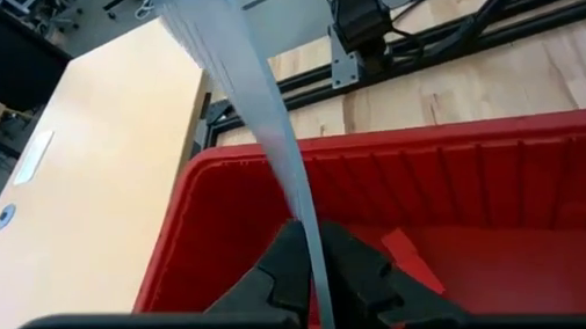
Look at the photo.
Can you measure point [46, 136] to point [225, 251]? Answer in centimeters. Somewhere around 93.8 centimeters.
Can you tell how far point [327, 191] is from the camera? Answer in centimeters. I'd say 46.2 centimeters.
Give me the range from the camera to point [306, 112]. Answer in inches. About 28.5 inches.
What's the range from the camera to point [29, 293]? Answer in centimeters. The depth is 77.3 centimeters.
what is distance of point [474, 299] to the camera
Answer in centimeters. The depth is 43.8 centimeters.
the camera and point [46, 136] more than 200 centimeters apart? no
